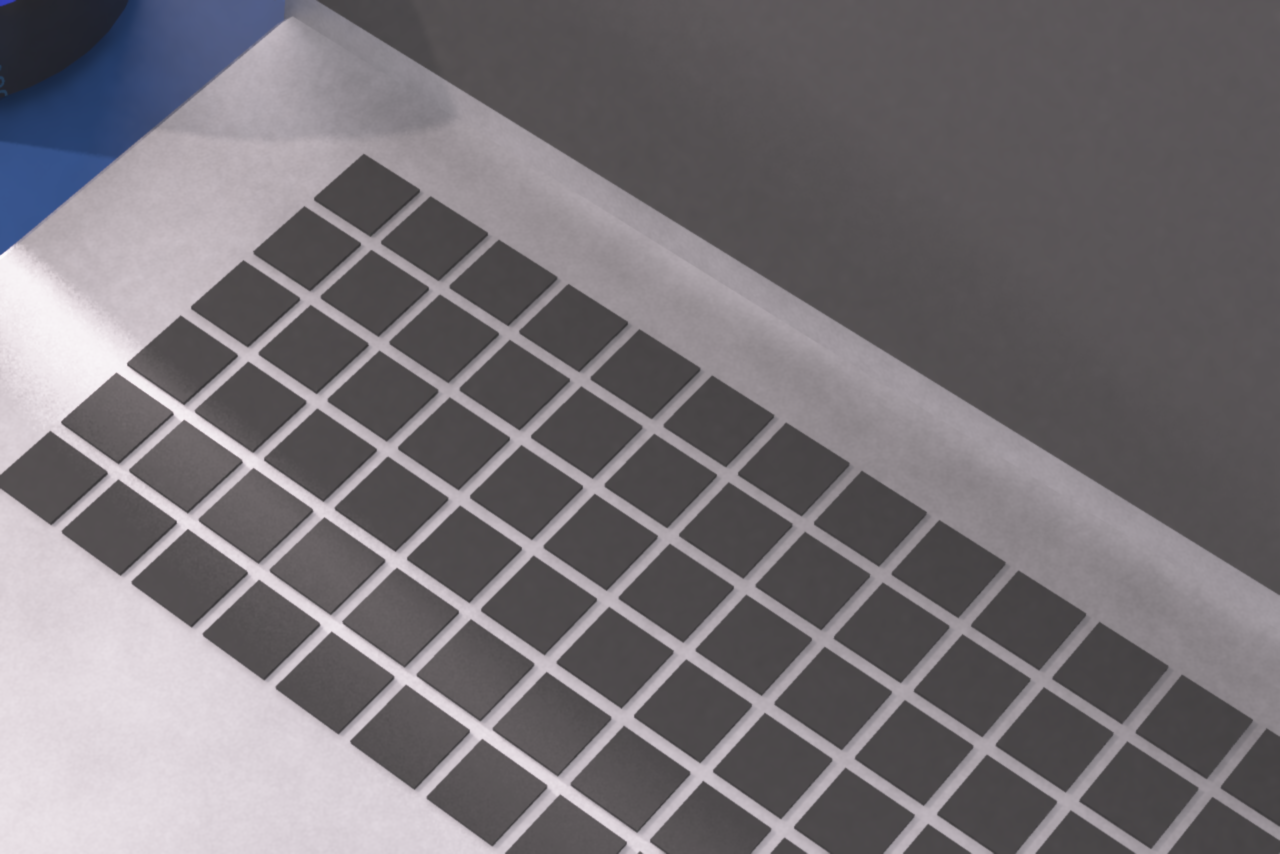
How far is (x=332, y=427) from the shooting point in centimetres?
63.8

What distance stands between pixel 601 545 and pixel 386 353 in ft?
0.21

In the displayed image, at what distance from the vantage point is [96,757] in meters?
0.59

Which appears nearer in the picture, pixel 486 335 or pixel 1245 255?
pixel 1245 255

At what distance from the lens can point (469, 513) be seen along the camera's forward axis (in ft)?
2.06

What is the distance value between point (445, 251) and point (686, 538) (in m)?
0.09

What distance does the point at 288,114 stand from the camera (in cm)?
68.9

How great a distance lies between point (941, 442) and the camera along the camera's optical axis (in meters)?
0.64

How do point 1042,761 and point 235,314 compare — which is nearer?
point 1042,761

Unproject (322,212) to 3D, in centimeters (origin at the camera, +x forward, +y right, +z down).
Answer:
(67.3, -6.8, -4.6)

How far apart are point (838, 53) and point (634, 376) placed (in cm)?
8.3

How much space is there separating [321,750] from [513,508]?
6.5cm

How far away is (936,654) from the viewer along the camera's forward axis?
0.61 metres

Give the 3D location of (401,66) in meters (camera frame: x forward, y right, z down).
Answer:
(0.692, -0.052, -0.079)

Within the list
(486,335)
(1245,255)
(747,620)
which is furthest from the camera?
(486,335)

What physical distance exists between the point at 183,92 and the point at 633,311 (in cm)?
12.4

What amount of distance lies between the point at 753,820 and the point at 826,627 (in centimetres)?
4.6

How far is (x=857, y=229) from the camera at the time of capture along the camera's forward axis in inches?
24.73

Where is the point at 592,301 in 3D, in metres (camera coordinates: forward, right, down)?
(0.658, -0.010, -0.026)

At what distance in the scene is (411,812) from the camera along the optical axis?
0.59m

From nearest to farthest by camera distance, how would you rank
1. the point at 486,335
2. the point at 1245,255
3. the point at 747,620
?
the point at 1245,255 < the point at 747,620 < the point at 486,335

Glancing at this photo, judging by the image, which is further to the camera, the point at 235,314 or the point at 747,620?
the point at 235,314

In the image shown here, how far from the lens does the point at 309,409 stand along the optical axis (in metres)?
0.64
